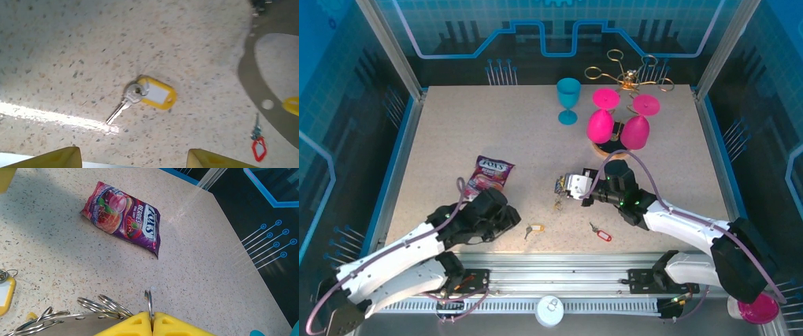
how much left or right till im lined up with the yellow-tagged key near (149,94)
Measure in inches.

Looks like 0.5 inches to the right.

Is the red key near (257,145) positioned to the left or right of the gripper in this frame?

Right!

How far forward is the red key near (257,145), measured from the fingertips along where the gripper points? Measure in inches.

6.6 inches from the fingertips.

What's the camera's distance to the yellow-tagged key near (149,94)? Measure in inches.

Estimated at 7.7 inches.

